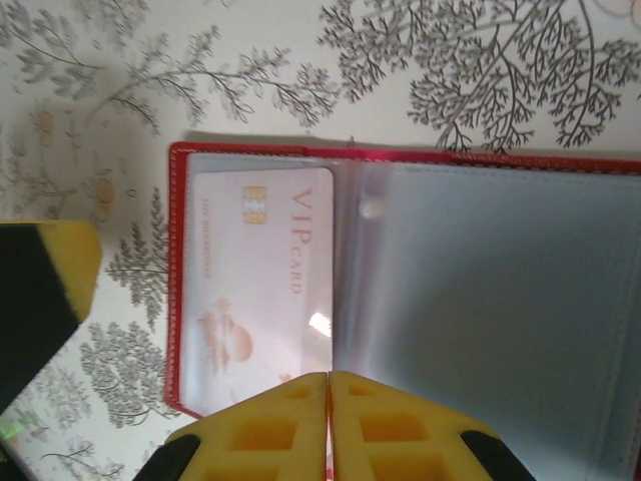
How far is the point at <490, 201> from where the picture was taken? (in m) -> 0.095 m.
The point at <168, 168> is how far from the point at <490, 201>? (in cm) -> 11.8 cm.
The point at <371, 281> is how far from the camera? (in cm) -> 11.2 cm.
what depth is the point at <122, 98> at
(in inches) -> 6.4 in.
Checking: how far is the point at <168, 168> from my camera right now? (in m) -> 0.153 m.
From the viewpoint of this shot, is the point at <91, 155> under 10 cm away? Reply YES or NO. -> NO.
